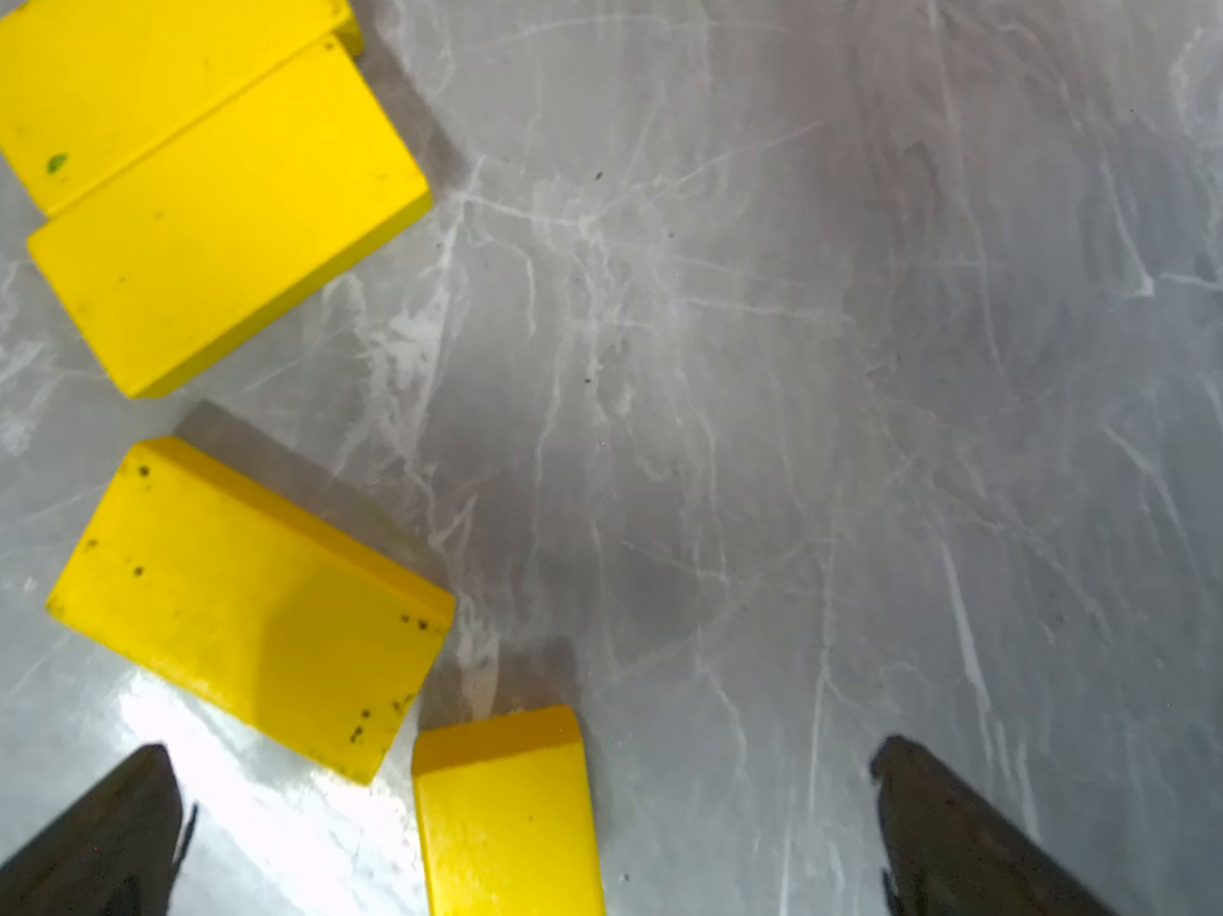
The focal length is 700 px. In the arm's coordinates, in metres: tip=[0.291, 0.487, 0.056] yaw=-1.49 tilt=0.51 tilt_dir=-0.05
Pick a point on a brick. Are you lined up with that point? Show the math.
Brick: at (250, 607)
Going straight down, the gripper lands at: (519, 677)
Offset right in the picture: about -0.046 m
Offset up in the picture: about 0.018 m
Picture right, in the arm's axes = (cos(yaw), sin(yaw)) = (cos(-1.49), sin(-1.49)) = (0.081, -0.997)
Picture up, in the arm's axes = (-sin(yaw), cos(yaw)) = (0.997, 0.081)
Move = offset right * picture right + offset up * picture up = -0.046 * (0.081, -0.997) + 0.018 * (0.997, 0.081) = (0.014, 0.047) m
Target = tip + move = (0.291, 0.487) + (0.014, 0.047) = (0.305, 0.534) m
Length of the move = sqrt(0.014^2 + 0.047^2) = 0.049 m
Lined up (within 0.02 m)? 0.049 >= 0.02, so no
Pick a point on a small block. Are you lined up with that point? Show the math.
Small block: at (512, 839)
Going straight down, the gripper lands at: (519, 677)
Offset right in the picture: about -0.002 m
Offset up in the picture: about -0.020 m
Picture right, in the arm's axes = (cos(yaw), sin(yaw)) = (cos(-1.49), sin(-1.49)) = (0.081, -0.997)
Picture up, in the arm's axes = (-sin(yaw), cos(yaw)) = (0.997, 0.081)
Move = offset right * picture right + offset up * picture up = -0.002 * (0.081, -0.997) + (-0.020) * (0.997, 0.081) = (-0.020, 0.000) m
Target = tip + move = (0.291, 0.487) + (-0.020, 0.000) = (0.271, 0.487) m
Length of the move = sqrt((-0.020)^2 + 0.000^2) = 0.02000 m
Lined up (within 0.02 m)? 0.02000 >= 0.02, so no
